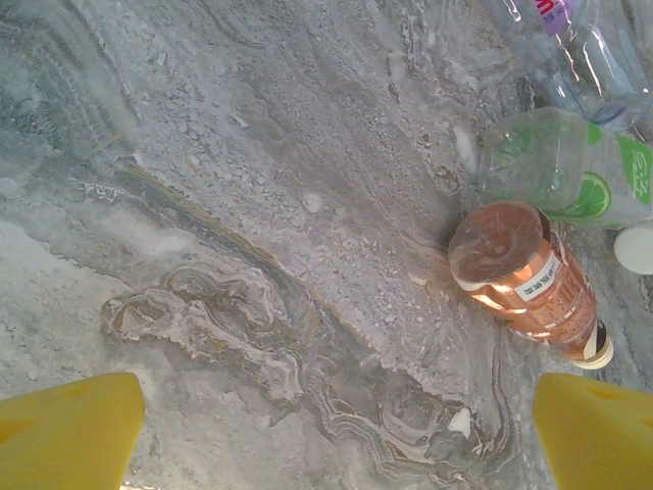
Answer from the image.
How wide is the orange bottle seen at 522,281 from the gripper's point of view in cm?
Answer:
5.3 cm
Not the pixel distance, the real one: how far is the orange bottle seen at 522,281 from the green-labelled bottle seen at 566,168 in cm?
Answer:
7.0 cm
